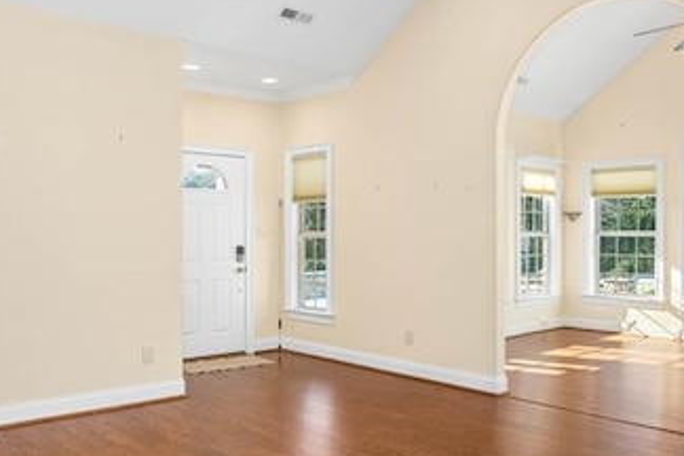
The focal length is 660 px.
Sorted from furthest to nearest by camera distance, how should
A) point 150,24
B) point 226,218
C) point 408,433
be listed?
point 226,218, point 150,24, point 408,433

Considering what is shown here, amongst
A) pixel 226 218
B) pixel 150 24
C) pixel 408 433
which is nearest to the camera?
pixel 408 433

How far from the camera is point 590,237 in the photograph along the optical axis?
873 cm

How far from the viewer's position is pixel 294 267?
746 centimetres

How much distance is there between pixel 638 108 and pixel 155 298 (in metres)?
6.31

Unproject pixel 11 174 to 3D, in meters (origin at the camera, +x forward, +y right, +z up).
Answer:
(4.67, -2.25, 0.37)

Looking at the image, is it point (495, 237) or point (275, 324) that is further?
point (275, 324)

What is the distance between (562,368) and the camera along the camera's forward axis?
623 cm

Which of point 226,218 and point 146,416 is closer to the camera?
point 146,416

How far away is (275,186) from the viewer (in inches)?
294

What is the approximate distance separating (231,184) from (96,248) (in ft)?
7.57

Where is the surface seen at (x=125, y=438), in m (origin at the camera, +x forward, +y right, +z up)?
(4.34, -1.37, -1.34)

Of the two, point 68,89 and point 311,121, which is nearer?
point 68,89

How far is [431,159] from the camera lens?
5801 millimetres

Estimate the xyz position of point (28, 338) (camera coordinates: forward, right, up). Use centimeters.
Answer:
(474, -216, -77)

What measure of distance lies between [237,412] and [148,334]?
1.00m

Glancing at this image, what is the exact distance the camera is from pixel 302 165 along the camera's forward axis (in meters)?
7.32

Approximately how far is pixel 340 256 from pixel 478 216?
70.5 inches

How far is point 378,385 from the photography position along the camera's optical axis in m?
5.70

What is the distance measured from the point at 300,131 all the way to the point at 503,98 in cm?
267

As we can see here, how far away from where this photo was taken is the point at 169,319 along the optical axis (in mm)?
5430

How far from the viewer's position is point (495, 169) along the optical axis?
5.26 metres

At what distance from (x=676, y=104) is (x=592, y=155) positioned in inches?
48.1
